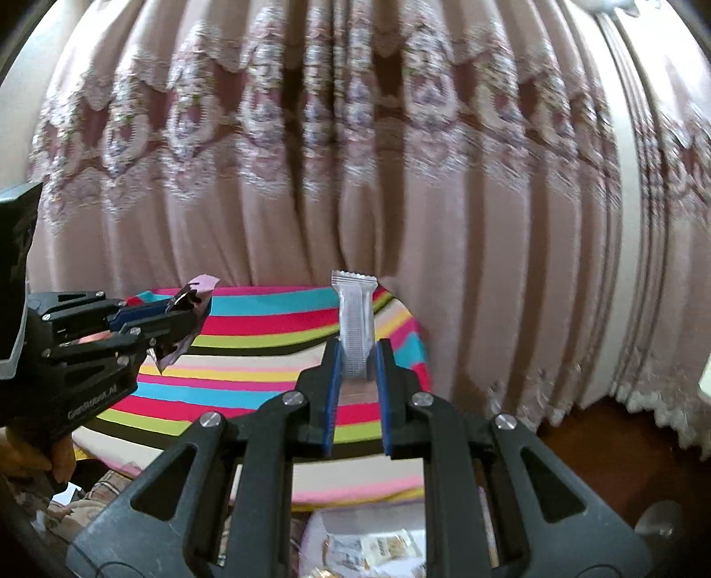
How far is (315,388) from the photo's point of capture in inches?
3.47

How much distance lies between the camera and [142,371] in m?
0.535

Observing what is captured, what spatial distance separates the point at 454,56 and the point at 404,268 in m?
0.697

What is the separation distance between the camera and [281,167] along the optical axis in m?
0.661

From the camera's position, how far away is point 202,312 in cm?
15.6

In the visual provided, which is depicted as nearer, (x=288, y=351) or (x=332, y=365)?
(x=332, y=365)

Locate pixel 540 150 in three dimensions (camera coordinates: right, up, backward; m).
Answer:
(0.580, 0.409, -0.666)

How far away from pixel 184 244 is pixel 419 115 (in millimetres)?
771

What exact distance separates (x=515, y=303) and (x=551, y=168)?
1.496 feet

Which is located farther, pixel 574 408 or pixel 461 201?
pixel 574 408

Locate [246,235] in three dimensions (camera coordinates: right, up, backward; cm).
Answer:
(-33.7, 12.5, -75.6)

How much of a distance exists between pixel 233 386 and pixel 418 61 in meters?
0.936

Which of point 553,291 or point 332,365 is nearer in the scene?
point 332,365

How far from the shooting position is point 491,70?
1.889 feet

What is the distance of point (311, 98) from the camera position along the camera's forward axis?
0.614 meters

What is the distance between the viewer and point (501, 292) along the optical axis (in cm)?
72.8

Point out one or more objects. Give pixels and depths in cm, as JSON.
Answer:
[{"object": "striped table", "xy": [267, 351], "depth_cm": 72.0}, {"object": "silver-white snack bar", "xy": [354, 320], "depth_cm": 12.1}, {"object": "pink packet", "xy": [196, 294], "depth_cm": 15.0}]

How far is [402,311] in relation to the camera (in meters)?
0.606
